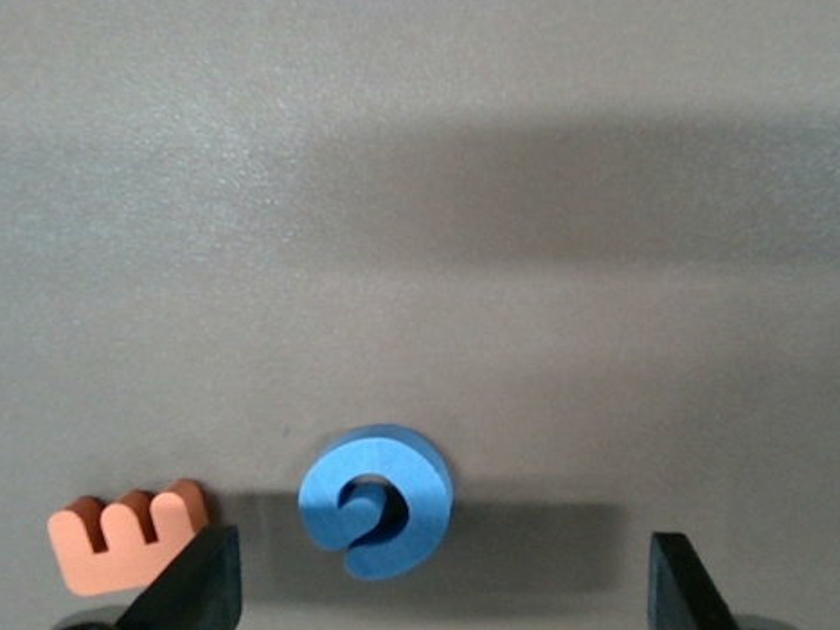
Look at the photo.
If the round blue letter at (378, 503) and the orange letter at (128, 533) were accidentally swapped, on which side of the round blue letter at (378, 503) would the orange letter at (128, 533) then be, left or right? right
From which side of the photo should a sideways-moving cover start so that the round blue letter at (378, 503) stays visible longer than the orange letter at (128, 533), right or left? left
